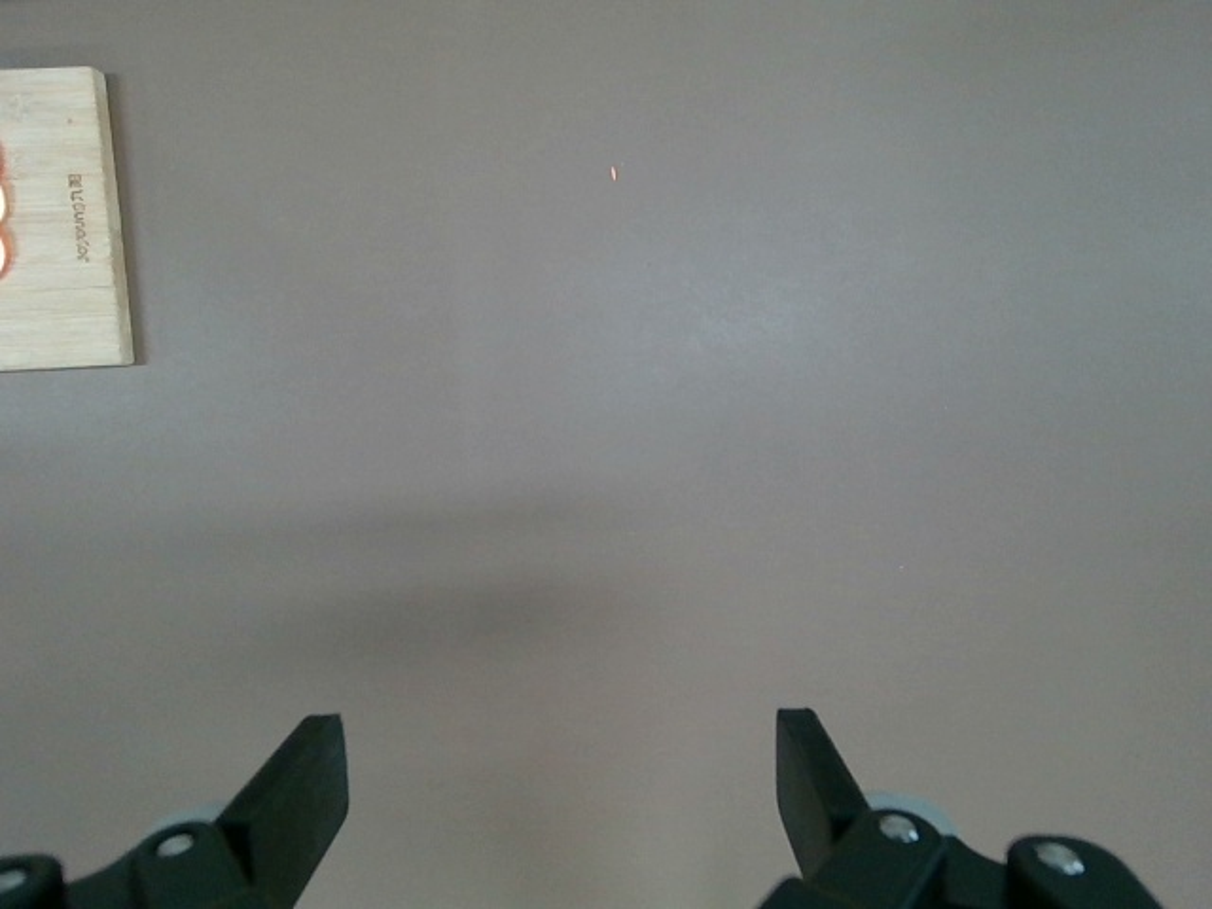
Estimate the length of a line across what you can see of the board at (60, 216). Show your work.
Real size: about 23.7 cm
Endpoints: (54, 68), (67, 365)
Size in the image = sqrt((67 - 54)^2 + (365 - 68)^2) = 297 px
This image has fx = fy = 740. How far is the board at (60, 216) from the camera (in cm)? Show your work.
Distance = focal length * real size / size in the image = 740 * 23.7 / 297 = 59.1 cm
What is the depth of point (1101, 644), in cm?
63.0
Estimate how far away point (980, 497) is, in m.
0.620
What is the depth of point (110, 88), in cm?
59.7
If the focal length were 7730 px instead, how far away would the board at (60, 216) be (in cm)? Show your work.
Distance = focal length * real size / size in the image = 7730 * 23.7 / 297 = 616.8 cm
